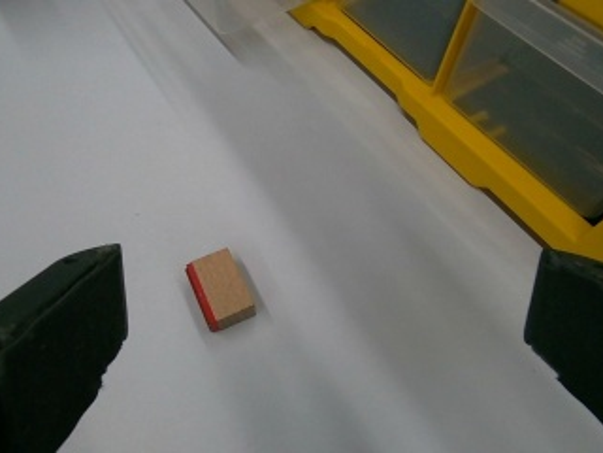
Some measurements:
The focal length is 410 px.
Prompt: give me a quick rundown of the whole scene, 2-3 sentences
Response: A small brown block with a red side sits on a plain white surface, with dark gripper fingers showing at the left and right edges. At the upper right there's a yellow frame holding clear, see-through compartments. Part of another clear plastic piece shows at the top edge.

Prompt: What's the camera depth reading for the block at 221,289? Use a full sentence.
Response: From the viewpoint of this photo, the block at 221,289 is 20.1 centimetres away.

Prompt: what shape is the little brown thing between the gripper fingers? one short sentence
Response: It's a small rectangular block.

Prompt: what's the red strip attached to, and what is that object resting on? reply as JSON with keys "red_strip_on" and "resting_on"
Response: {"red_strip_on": "side of a small brown block", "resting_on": "white surface"}

